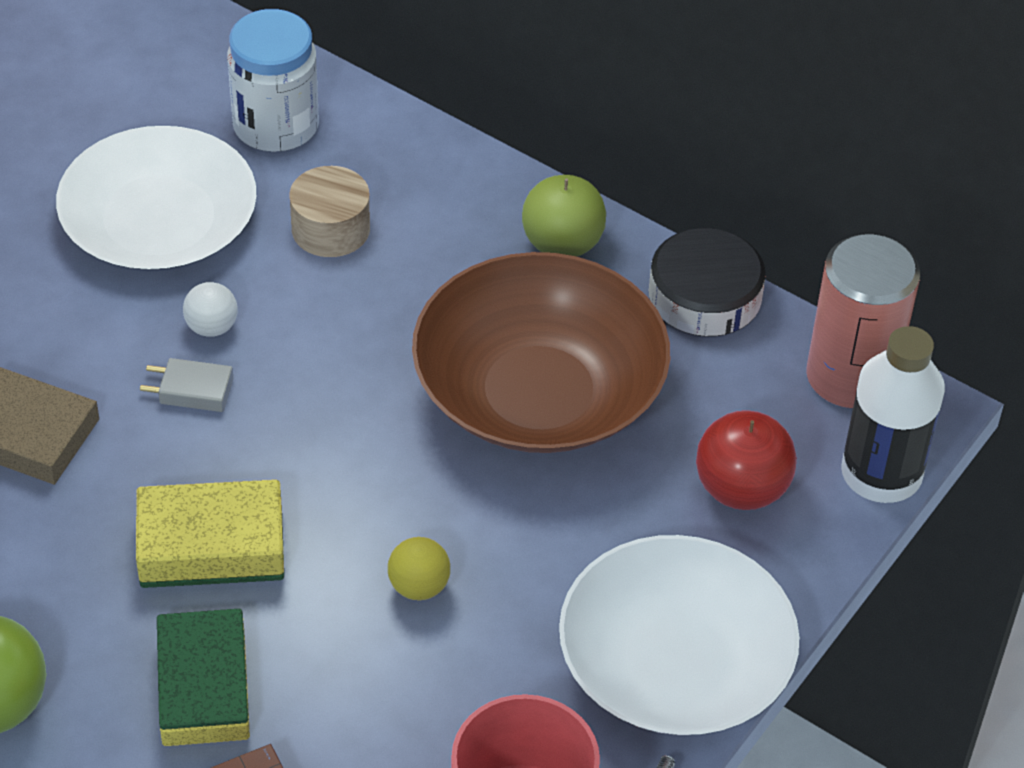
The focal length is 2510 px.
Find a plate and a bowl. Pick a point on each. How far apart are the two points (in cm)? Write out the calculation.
Plate: at (156, 197), depth ≈ 193.3 cm
Bowl: at (541, 351), depth ≈ 184.3 cm
Offset in the image plane ≈ 31.9 cm
Depth offset = 193.3 - 184.3 = 9.0 cm
Total distance = √(offset in the image plane² + depth offset²) = √(31.9² + 9.0²) = 33.1 cm
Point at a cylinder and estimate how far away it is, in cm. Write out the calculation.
Location: (330, 211)
Opposite edges: (330, 166), (330, 256)
Size in the image = 256 - 166 = 90 px
True size ≈ 7.0 cm
Distance = focal length · true size / size in the image = 2510 · 7.0 / 90 = 195.2 cm
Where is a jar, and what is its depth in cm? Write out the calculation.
Location: (273, 80)
Opposite edges: (229, 83), (316, 77)
Size in the image = √((316 - 229)² + (83 - 77)²) = 87 px
True size ≈ 6.7 cm
Distance = focal length · true size / size in the image = 2510 · 6.7 / 87 = 193.3 cm
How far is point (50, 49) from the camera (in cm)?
204.2
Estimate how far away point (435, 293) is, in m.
1.817
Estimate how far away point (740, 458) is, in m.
1.714
